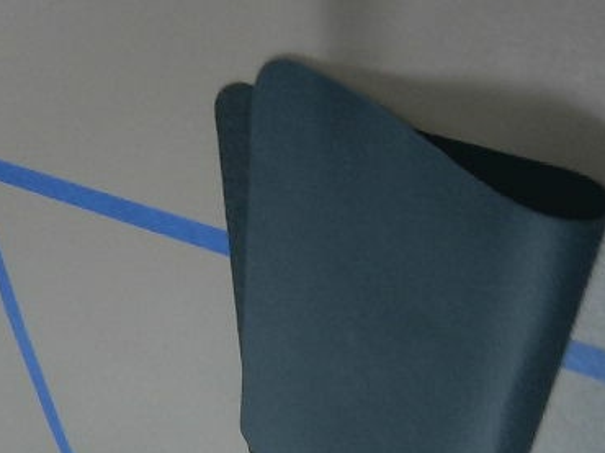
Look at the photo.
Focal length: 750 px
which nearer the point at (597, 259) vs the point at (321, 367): the point at (597, 259)
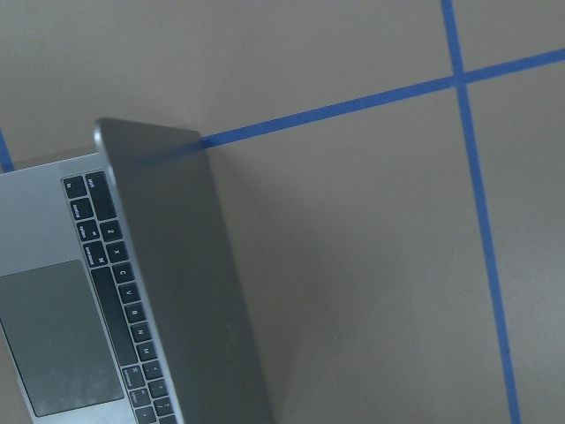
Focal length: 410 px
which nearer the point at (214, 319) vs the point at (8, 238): the point at (214, 319)
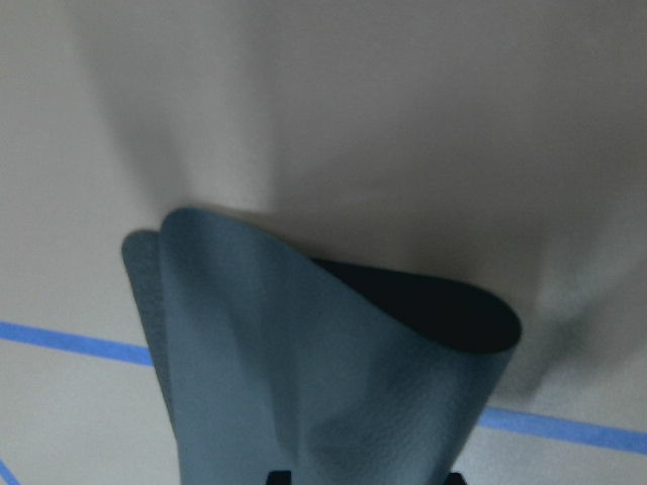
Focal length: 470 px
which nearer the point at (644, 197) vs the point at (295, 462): the point at (644, 197)
